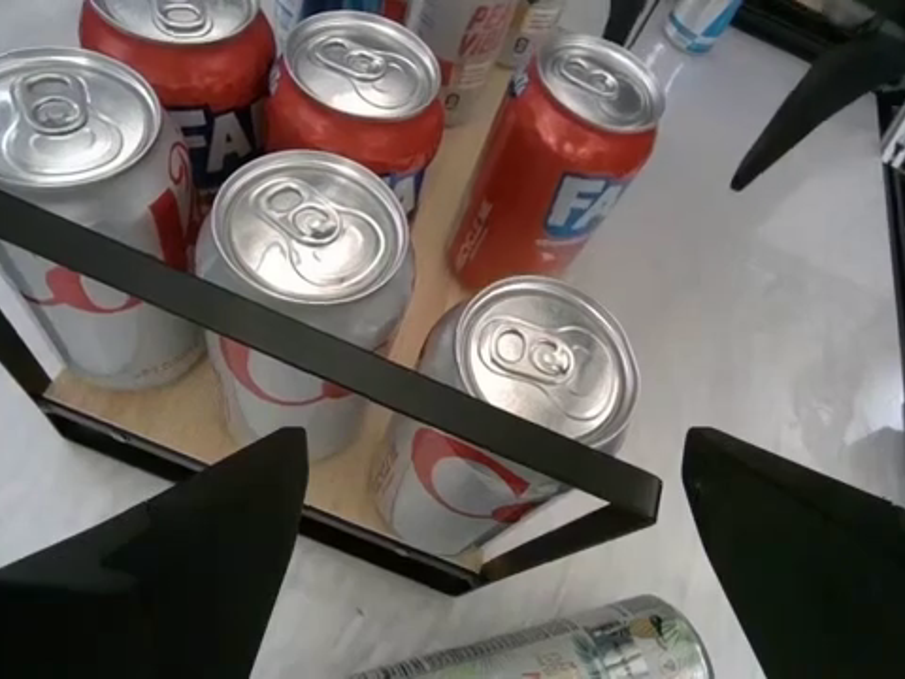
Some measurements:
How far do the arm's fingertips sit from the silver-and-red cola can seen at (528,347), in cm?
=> About 6.5 cm
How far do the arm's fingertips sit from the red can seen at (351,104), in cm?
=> About 13.8 cm
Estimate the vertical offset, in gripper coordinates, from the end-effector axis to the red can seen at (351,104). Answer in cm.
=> 6.2 cm up
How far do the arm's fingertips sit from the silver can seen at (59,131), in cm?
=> About 14.7 cm
